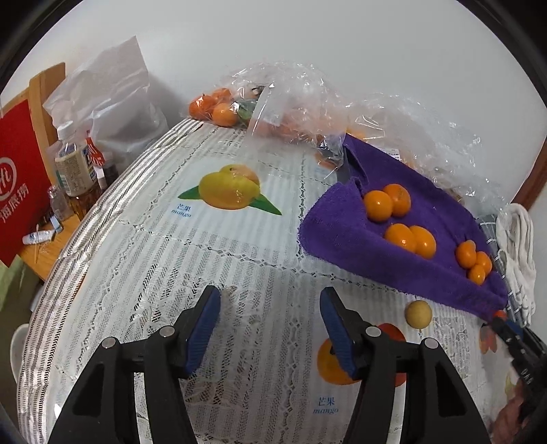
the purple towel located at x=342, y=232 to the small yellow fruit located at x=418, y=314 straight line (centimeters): 10
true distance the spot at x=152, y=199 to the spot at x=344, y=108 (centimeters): 33
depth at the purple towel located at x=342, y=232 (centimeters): 14
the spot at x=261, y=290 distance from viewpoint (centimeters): 13
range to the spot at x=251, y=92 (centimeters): 23
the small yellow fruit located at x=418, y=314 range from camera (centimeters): 13
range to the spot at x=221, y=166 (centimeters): 20
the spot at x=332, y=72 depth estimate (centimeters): 28
